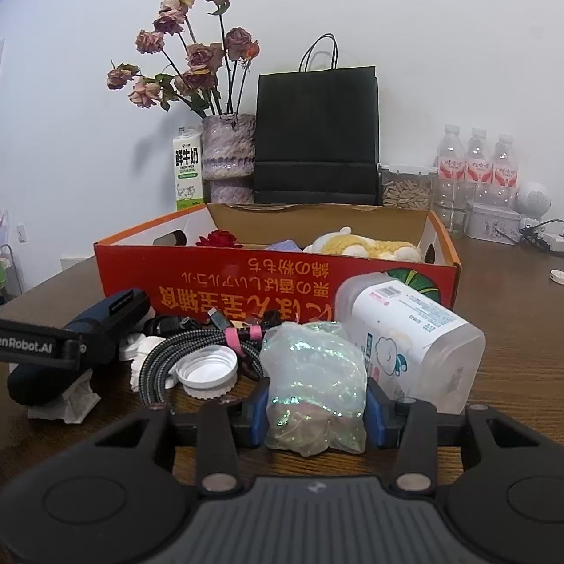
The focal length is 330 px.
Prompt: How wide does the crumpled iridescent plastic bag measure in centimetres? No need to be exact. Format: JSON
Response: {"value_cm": 4}

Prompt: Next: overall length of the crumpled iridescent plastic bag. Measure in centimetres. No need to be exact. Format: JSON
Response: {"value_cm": 6}

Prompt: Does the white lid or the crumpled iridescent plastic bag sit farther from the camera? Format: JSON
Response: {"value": "white lid"}

